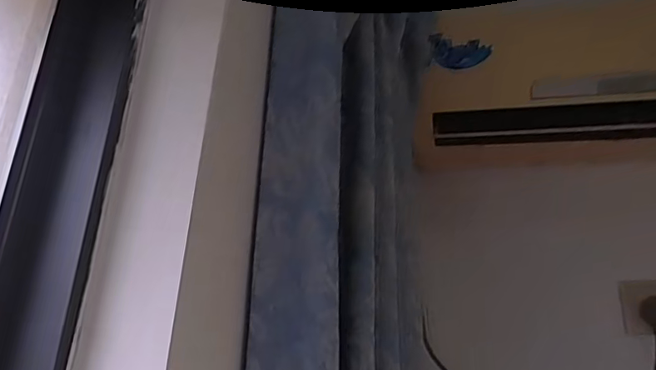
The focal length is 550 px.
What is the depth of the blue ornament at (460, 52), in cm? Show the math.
Edges: (428, 39), (492, 49)
True size ≈ 11.2 cm
Apparent size = √((492 - 428)² + (49 - 39)²) = 65 px
Distance = focal length · true size / apparent size = 550 · 11.2 / 65 = 94.8 cm
